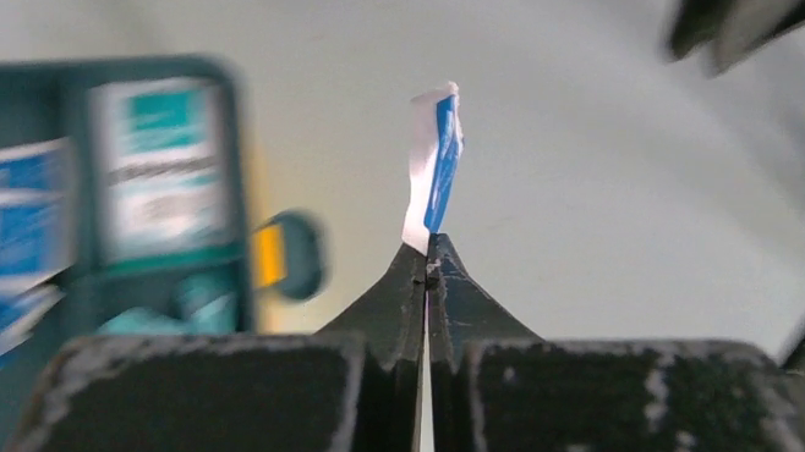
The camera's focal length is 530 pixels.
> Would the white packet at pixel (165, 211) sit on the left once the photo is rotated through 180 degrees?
no
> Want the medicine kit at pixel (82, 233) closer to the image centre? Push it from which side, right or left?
left
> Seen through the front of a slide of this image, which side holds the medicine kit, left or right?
left
